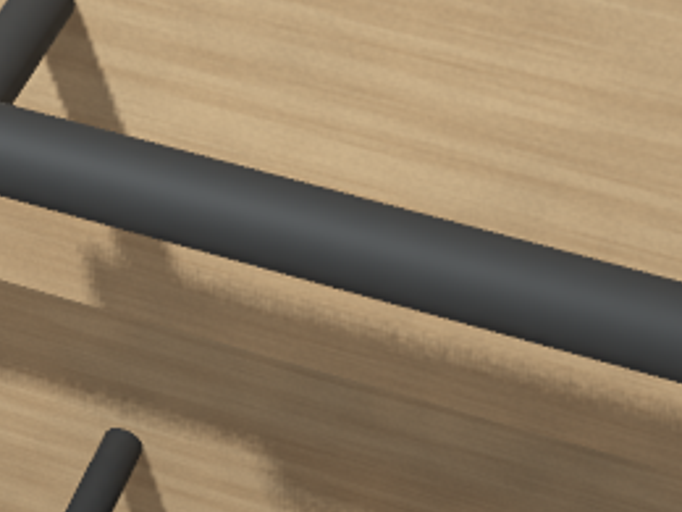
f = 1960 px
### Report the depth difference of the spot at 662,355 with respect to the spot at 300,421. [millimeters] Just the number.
-130

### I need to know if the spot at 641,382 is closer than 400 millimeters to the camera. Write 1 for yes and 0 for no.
1

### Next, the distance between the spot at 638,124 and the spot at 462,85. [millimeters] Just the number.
22

